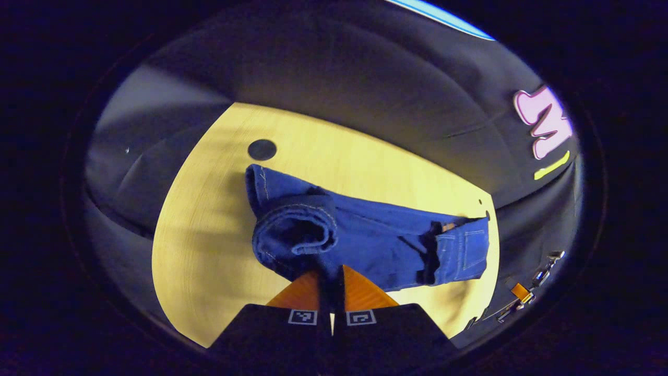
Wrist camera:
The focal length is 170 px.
[request] Out of pixel (281, 70) and the pale yellow wooden tabletop @ (209, 209), which is closer in? Reply in plain English.
[reply] Weighing pixel (281, 70) against the pale yellow wooden tabletop @ (209, 209) for camera distance, the nearer is pixel (281, 70).
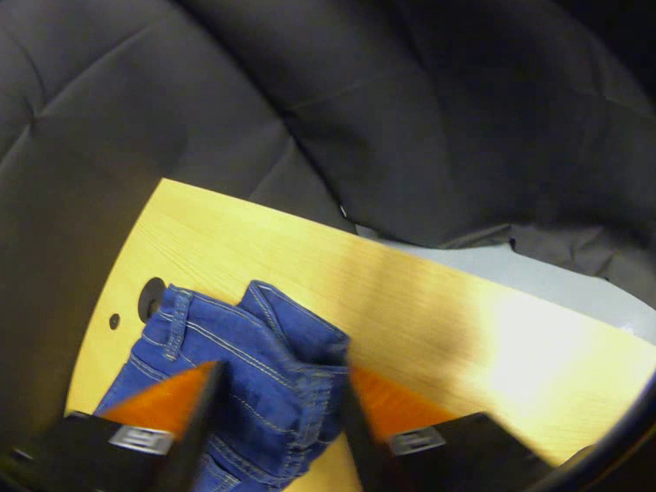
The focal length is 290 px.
[request] Out of pixel (133, 290) and the waist @ (270, 347), which is closer in? Reply in plain English.
[reply] Weighing pixel (133, 290) against the waist @ (270, 347) for camera distance, the nearer is the waist @ (270, 347).
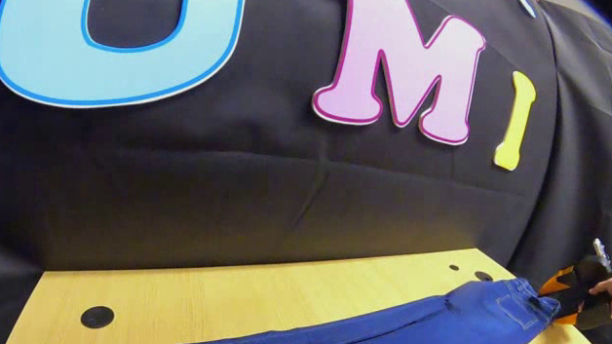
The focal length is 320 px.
[request] Out of pixel (70, 298) and pixel (328, 272), which is closer in? Reply in plain English.
[reply] Weighing pixel (70, 298) against pixel (328, 272) for camera distance, the nearer is pixel (70, 298).
